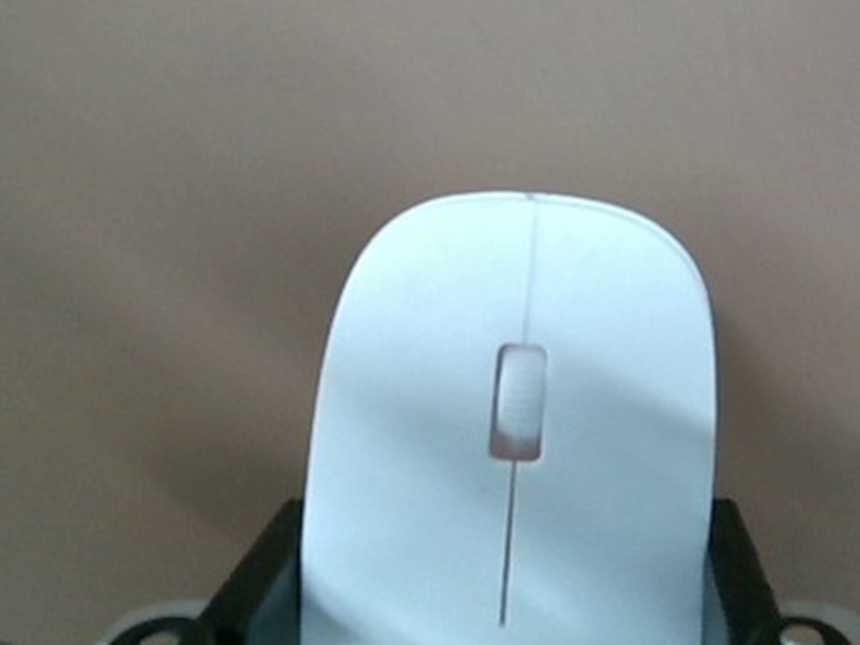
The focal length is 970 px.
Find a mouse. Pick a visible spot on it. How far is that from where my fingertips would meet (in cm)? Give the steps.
Where the fingertips would meet: pixel (507, 547), depth ~ 16.4 cm
Mouse: pixel (513, 471), depth ~ 13.5 cm
Ahead = object depth - fingertip depth = 13.5 - 16.4 = -2.9 cm
Right of the fingertips ~ 0.3 cm
Down from the fingertips ~ -2.2 cm
Total distance = sqrt(ahead**2 + right**2 + down**2) = sqrt((-2.9)**2 + 0.3**2 + (-2.2)**2) = 3.7 cm
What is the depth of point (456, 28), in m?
0.220
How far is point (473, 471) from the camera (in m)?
0.135
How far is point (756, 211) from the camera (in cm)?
22.0
